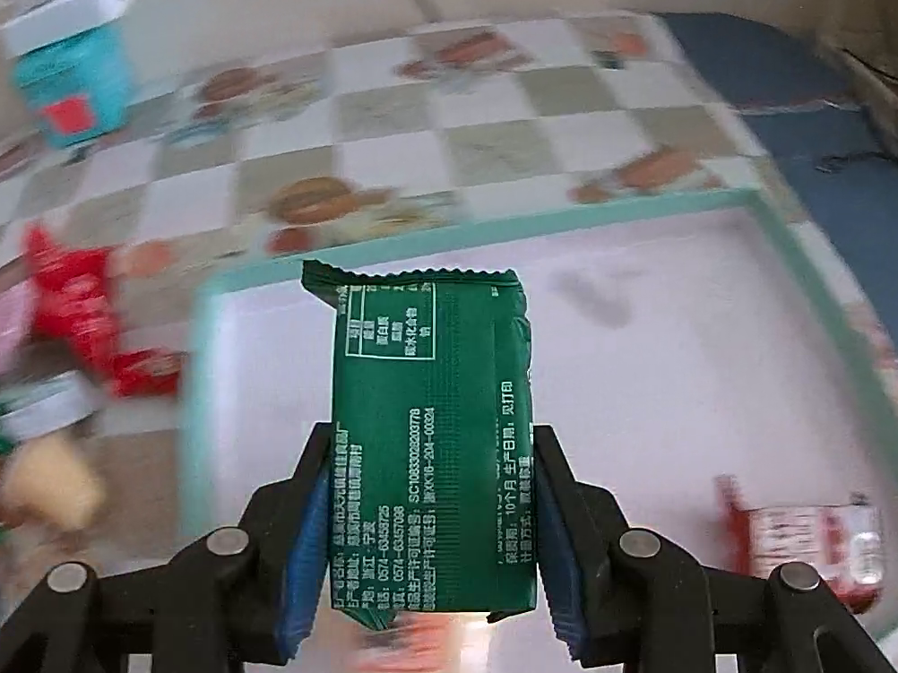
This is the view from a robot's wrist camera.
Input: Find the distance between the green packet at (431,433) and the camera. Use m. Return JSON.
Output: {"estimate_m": 0.106}
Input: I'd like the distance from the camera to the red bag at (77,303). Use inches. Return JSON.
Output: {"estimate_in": 8.9}
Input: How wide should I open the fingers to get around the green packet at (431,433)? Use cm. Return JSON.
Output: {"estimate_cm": 4.0}
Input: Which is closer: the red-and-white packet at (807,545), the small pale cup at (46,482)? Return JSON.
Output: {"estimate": "red-and-white packet"}
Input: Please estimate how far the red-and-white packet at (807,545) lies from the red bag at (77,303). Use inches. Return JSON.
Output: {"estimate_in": 13.0}
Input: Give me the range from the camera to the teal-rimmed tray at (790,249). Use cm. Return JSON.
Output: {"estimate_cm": 24.6}
